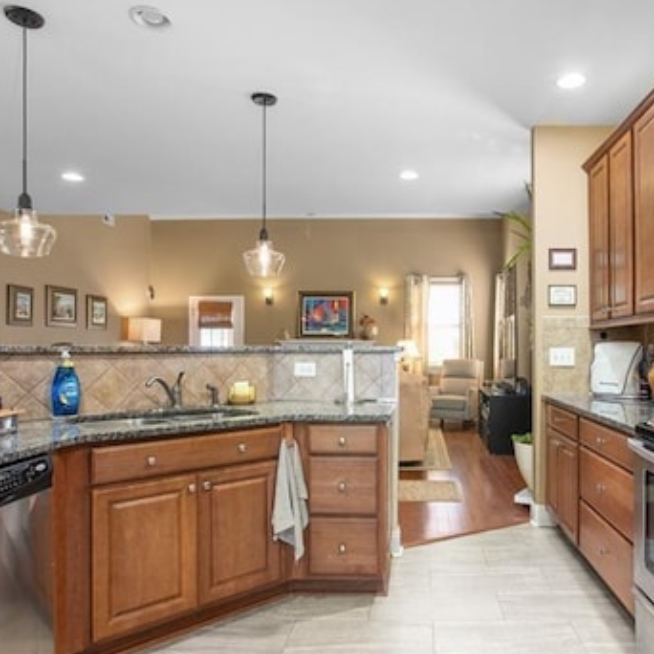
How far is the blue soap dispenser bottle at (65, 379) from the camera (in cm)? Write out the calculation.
Edge pixels: (65, 348), (65, 417)
Physical span ≈ 30.0 cm
Apparent span = 417 - 348 = 69 px
Focal length ≈ 560 px
Distance = focal length × physical span / apparent span = 560 × 30.0 / 69 = 243.5 cm
